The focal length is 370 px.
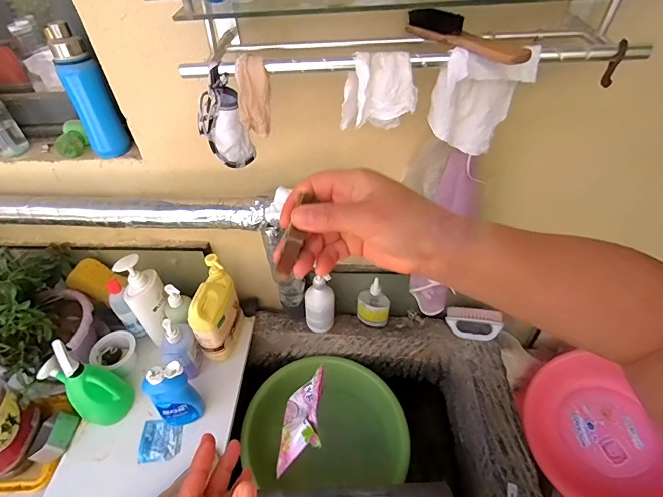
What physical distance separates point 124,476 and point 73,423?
192mm

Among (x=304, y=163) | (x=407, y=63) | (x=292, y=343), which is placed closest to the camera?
(x=407, y=63)

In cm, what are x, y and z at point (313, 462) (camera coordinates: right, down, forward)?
(-6.3, 71.6, 128.4)

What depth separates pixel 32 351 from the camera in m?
0.825

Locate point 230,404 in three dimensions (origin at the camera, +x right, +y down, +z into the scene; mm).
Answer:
(-234, 356, 859)

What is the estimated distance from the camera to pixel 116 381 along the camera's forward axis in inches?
32.53

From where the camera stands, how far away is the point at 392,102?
497 millimetres

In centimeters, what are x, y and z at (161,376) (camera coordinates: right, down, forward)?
(-32.6, 24.2, 70.5)

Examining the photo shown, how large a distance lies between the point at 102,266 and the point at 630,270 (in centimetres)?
101.8

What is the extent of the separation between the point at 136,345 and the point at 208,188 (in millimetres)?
470

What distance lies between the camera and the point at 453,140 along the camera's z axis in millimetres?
575

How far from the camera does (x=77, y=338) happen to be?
2.802 ft

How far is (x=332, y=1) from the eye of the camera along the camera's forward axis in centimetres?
48.8

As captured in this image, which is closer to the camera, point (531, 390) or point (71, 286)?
point (71, 286)

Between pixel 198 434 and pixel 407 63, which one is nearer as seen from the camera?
pixel 407 63

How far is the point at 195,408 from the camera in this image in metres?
0.797

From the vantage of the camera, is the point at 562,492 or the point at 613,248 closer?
the point at 613,248

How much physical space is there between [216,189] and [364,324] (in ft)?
1.743

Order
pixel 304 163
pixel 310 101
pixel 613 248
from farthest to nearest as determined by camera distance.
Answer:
pixel 304 163, pixel 310 101, pixel 613 248

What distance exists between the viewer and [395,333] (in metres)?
1.016

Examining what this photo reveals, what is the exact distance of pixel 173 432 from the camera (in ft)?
2.651

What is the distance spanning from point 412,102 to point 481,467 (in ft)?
2.483

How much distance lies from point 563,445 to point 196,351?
1.005m
